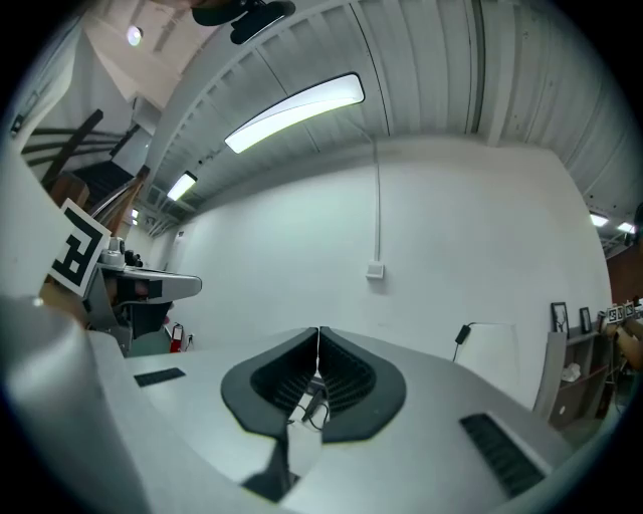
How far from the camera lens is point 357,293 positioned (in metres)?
0.779

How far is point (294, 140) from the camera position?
4.394 ft

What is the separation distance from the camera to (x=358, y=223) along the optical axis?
923 millimetres

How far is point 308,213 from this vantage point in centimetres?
114.0

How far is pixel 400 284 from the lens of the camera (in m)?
0.700

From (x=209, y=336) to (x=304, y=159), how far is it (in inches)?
81.51

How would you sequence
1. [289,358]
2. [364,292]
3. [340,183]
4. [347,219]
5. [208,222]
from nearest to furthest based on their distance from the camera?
[289,358]
[364,292]
[347,219]
[340,183]
[208,222]

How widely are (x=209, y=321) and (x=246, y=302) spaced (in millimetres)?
622

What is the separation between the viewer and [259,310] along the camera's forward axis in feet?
3.337

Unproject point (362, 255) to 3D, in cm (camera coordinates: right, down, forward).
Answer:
(22.5, -0.3, 84.2)

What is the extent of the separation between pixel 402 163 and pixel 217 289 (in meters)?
1.980

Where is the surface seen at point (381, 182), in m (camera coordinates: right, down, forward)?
(0.411, -0.515, 0.960)

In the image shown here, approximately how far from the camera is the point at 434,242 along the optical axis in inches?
27.12

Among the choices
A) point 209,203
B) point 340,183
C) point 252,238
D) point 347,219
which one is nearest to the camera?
point 347,219

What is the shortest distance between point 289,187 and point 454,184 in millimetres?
1343

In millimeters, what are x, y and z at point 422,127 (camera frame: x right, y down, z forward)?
(861, -1103, 931)

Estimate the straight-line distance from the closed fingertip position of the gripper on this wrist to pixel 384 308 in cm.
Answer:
69.7

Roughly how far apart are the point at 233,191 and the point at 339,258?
212.0 centimetres

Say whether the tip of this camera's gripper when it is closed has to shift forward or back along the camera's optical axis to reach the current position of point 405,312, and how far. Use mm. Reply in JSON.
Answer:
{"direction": "forward", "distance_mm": 538}

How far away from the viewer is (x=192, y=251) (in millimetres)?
2025

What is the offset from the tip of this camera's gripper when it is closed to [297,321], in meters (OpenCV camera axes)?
(-0.139, 0.341, 0.757)

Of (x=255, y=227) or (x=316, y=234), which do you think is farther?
(x=255, y=227)

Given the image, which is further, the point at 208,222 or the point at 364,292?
the point at 208,222

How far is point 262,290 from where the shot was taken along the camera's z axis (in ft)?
3.503

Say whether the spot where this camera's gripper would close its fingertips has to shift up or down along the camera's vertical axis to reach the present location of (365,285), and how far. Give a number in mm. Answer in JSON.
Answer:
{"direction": "down", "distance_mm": 103}

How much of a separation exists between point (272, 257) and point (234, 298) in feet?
1.699

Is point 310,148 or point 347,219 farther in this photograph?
point 310,148
